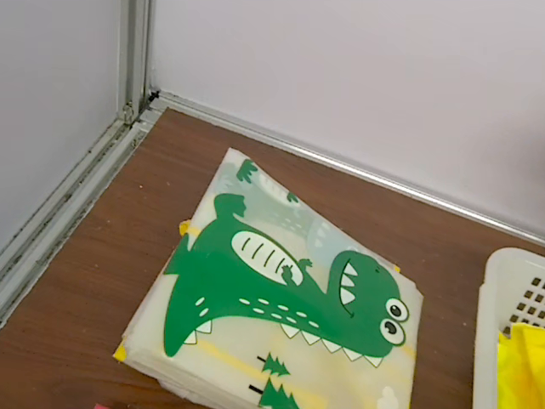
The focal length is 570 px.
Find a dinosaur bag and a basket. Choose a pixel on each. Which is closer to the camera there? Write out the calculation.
Dinosaur bag: pixel (271, 327), depth ≈ 46.4 cm
Basket: pixel (537, 292), depth ≈ 54.0 cm
Depths: 46.4 < 54.0
Closer to the camera: dinosaur bag
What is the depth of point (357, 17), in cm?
64.7
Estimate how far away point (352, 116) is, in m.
0.723
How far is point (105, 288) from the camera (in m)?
0.515
